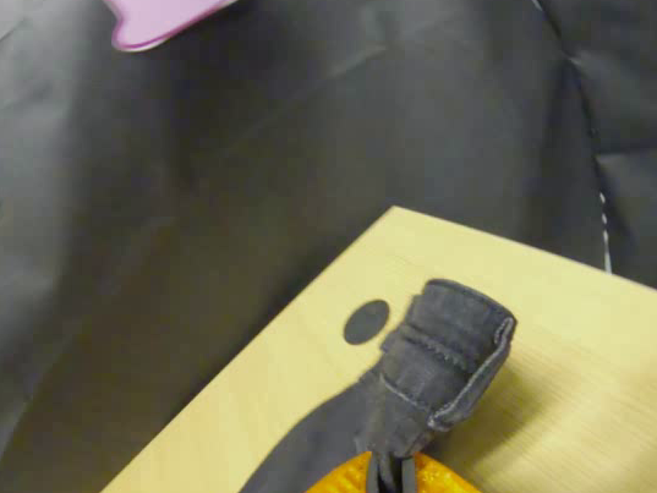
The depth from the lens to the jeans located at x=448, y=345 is 12.3 cm.
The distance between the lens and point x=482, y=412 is 20.3 cm.
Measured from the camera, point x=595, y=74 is 47.5 cm away.
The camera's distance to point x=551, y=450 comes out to 15.5 cm.
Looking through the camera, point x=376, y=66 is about 45.3 cm away.
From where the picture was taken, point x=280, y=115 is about 43.3 cm away.
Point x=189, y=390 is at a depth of 48.5 cm.
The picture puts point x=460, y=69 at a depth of 46.2 cm.
